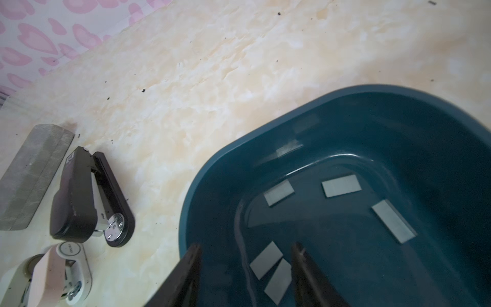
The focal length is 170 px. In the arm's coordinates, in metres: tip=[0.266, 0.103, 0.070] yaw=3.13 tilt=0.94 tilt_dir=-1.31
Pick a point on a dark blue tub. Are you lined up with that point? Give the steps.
Dark blue tub: pixel (265, 133)
Going straight down, the gripper lands at: (266, 246)
Error right in the picture ≈ 0.017 m
Error up in the picture ≈ 0.064 m
Picture right, in the arm's axes = (cos(yaw), sin(yaw)) = (cos(3.13), sin(3.13)) = (-1.000, 0.012)
Picture up, in the arm's axes = (-sin(yaw), cos(yaw)) = (-0.012, -1.000)
Move = error right × picture right + error up × picture up = 0.017 × (-1.000, 0.012) + 0.064 × (-0.012, -1.000) = (-0.018, -0.064) m
New position = tip + move = (0.266, 0.103) + (-0.018, -0.064) = (0.248, 0.039) m
Length of the move = √((-0.018)² + (-0.064)²) = 0.066 m
Lined up (within 0.02 m)? 0.066 ≥ 0.02, so no
